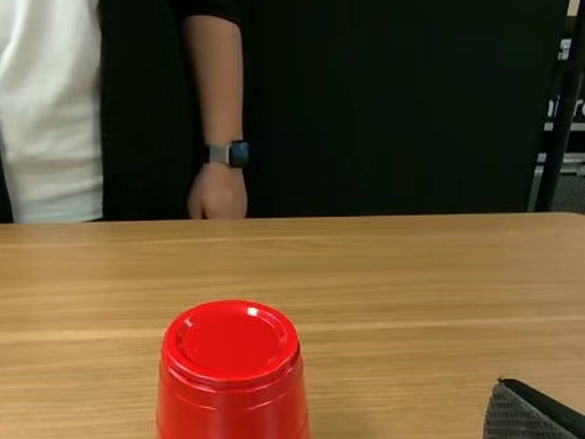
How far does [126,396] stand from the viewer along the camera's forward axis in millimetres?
352

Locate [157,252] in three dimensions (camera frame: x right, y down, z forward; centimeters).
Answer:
(-14.7, 3.6, 55.4)

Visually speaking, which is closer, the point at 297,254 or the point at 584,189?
the point at 297,254

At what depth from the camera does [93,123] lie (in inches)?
24.25

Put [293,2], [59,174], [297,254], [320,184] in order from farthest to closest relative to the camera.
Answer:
[320,184], [293,2], [59,174], [297,254]

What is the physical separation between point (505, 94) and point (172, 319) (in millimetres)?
660

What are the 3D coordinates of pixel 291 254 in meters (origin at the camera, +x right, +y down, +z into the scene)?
(-0.002, 0.038, 0.559)

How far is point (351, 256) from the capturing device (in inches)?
22.11

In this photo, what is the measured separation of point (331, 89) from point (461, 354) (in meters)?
0.475

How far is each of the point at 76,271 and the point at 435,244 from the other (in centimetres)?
38.7

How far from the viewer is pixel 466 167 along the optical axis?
885 millimetres

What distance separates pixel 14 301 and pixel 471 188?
725 mm

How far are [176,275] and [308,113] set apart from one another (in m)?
0.376

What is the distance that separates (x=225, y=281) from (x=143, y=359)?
132 millimetres

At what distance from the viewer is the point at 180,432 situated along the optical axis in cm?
21.5

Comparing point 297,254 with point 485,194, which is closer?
point 297,254

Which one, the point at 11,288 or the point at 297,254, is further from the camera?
the point at 297,254

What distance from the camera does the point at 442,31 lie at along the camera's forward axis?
78.8 centimetres

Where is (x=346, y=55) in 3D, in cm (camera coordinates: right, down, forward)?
(7.6, -23.9, 76.7)

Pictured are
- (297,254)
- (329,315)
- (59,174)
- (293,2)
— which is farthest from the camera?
(293,2)

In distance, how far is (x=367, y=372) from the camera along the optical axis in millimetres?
392

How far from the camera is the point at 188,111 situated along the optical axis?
645 millimetres

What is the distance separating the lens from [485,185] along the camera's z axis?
2.975ft
